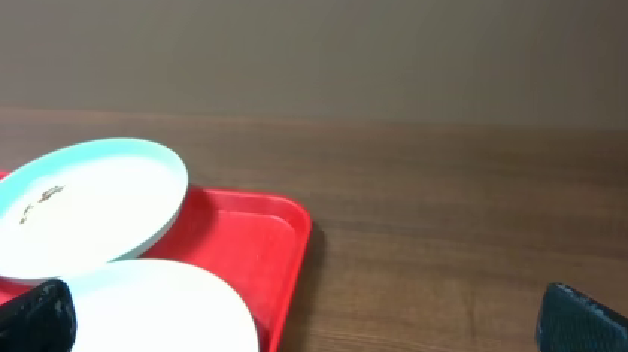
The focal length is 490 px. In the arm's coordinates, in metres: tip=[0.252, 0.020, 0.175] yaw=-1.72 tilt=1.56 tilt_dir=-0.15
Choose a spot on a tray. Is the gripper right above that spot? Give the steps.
Tray: pixel (239, 234)
Where the gripper would land: below the image
Offset right in the image ≈ -0.062 m
Offset up in the image ≈ 0.265 m
Image right, in the arm's axes = (cos(yaw), sin(yaw)) = (cos(-1.72), sin(-1.72)) = (-0.149, -0.989)
Image up, in the arm's axes = (-sin(yaw), cos(yaw)) = (0.989, -0.149)
Move = offset right × image right + offset up × image up = -0.062 × (-0.149, -0.989) + 0.265 × (0.989, -0.149) = (0.271, 0.022) m
New position = tip + move = (0.252, 0.020) + (0.271, 0.022) = (0.523, 0.042) m
Distance to move = √(0.271² + 0.022²) = 0.272 m
Lined up (within 0.02 m)? 0.272 ≥ 0.02, so no
